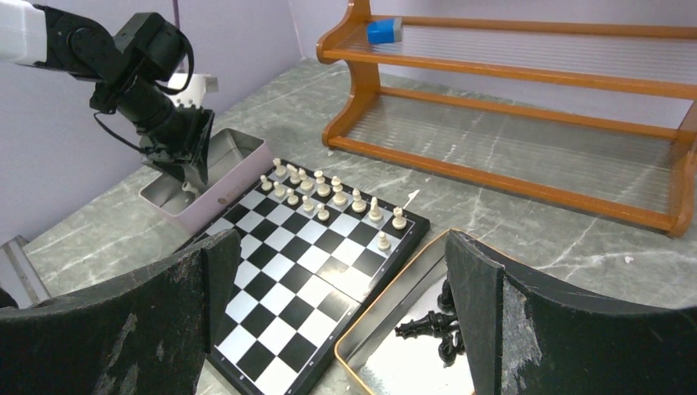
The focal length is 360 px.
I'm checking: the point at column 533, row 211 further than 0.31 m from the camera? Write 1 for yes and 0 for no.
1
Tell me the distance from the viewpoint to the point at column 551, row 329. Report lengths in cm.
7.0 cm.
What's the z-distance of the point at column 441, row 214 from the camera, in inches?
19.0 in.
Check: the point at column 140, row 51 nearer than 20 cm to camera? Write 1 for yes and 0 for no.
0
